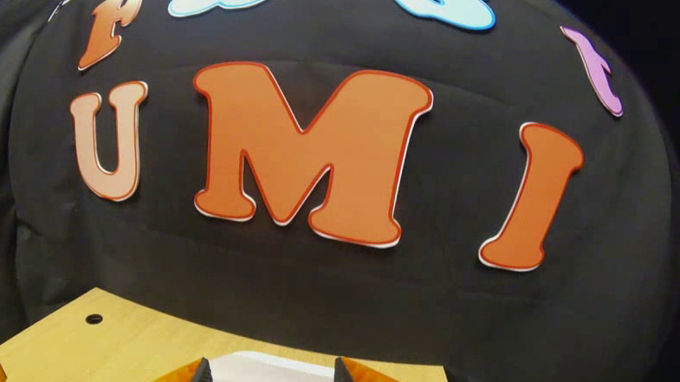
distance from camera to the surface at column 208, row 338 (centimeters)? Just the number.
50.9

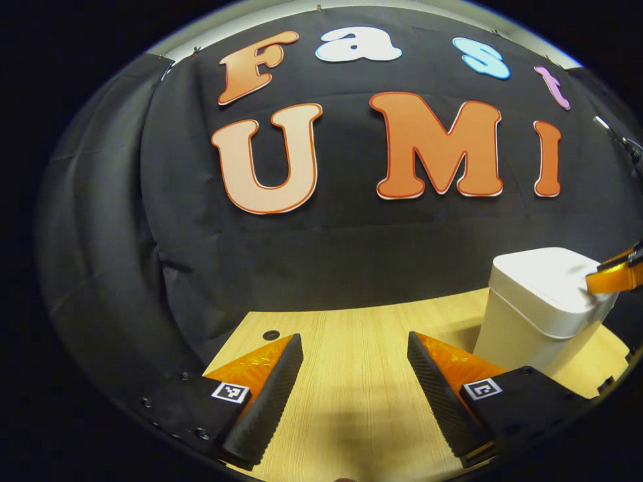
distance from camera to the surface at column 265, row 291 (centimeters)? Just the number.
63.4

